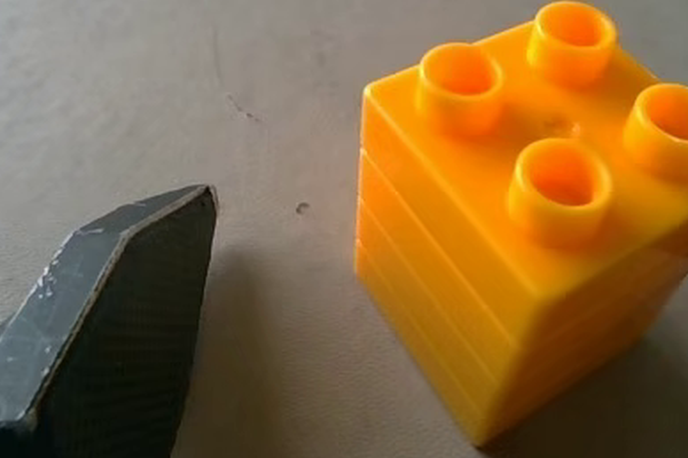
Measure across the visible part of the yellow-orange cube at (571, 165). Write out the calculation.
Actual size: about 4.9 cm
Edges: (376, 299), (687, 87)
Size in pixels = sqrt((687 - 376)^2 + (299 - 87)^2) = 376 px
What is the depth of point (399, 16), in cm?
14.6
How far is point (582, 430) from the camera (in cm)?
9.2
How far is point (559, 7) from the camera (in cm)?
8.4
